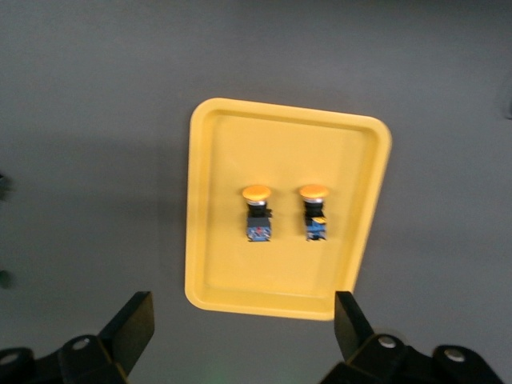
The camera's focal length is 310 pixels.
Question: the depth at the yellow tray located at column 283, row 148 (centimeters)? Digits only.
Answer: 44.4

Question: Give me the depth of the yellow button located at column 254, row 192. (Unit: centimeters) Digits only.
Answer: 44.2

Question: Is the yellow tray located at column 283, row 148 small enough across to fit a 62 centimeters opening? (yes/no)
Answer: yes

